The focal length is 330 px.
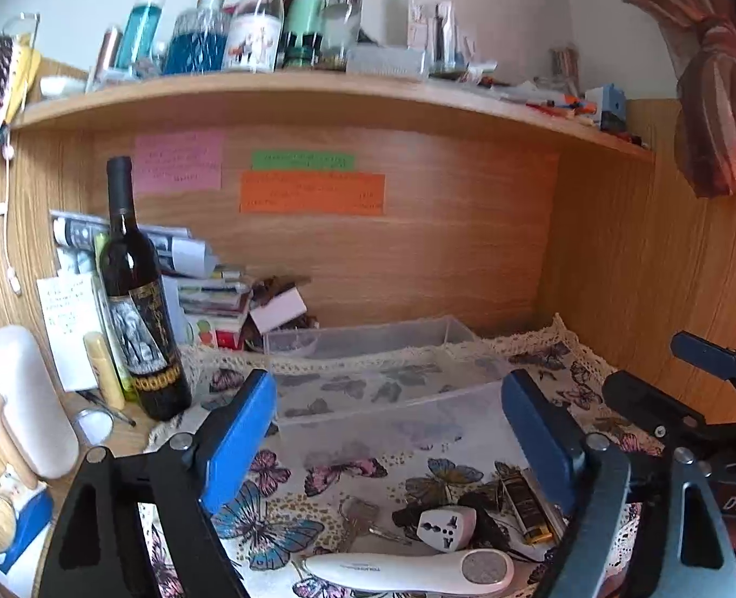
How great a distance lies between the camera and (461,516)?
19.7 centimetres

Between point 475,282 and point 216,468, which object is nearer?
point 216,468

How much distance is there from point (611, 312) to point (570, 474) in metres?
0.460

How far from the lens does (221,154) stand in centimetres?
39.7

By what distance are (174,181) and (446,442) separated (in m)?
0.487

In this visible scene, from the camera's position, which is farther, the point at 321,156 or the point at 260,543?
the point at 321,156

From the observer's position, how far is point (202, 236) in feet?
1.436

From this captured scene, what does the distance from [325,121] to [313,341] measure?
0.279m

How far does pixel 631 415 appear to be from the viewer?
0.324 ft

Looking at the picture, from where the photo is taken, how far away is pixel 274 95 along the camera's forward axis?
0.230m

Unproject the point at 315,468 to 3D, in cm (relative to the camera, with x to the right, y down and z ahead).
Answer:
(-5.2, 16.3, 28.8)

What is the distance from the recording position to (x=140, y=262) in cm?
26.7

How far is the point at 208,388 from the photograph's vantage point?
37.3 cm

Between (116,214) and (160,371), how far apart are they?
0.169 metres

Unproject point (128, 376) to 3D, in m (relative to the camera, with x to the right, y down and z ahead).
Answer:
(-0.298, 0.098, 0.325)

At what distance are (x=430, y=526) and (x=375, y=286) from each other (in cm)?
36.7

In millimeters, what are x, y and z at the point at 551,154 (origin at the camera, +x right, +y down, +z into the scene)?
(319, -253, 477)

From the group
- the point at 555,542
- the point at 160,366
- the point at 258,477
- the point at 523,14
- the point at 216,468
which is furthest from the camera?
the point at 523,14

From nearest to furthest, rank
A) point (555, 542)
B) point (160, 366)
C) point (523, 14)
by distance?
point (555, 542)
point (160, 366)
point (523, 14)

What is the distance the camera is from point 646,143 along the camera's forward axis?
0.954ft

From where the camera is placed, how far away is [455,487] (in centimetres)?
26.8

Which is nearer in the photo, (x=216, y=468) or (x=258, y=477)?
(x=216, y=468)

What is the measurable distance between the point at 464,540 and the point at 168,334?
34.0 cm
